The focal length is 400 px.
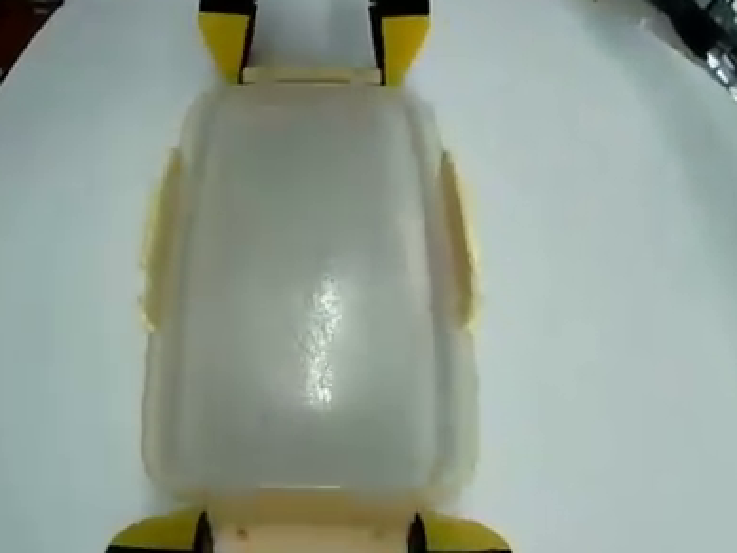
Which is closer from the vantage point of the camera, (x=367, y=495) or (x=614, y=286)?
(x=367, y=495)

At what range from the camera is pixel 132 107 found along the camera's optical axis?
165mm

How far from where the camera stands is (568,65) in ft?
0.789

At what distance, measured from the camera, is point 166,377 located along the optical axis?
0.376 feet

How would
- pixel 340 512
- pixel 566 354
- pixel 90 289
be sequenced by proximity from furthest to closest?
pixel 566 354
pixel 90 289
pixel 340 512

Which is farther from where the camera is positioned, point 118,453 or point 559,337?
point 559,337

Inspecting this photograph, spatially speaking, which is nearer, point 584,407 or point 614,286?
point 584,407

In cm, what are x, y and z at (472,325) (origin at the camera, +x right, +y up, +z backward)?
(3.8, -1.7, -14.4)

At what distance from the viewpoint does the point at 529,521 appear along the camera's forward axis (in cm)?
12.2

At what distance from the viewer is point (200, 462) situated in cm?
10.5

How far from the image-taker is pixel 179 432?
108 mm

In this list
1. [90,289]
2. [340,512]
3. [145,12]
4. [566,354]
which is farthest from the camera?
[145,12]

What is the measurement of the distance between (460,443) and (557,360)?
56 mm

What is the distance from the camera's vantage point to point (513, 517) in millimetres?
121

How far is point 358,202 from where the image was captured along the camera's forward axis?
0.477ft

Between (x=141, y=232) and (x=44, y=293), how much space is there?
49 mm

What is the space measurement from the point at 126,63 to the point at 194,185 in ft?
0.402

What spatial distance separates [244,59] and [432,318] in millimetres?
132

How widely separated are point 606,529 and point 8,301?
273mm

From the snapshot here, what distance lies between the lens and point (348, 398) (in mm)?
119

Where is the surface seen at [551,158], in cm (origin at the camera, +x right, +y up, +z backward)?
(9.7, 6.4, -19.1)

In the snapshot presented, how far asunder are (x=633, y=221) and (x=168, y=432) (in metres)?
0.240

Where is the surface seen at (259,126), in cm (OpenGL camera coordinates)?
(-4.2, 6.3, -15.4)
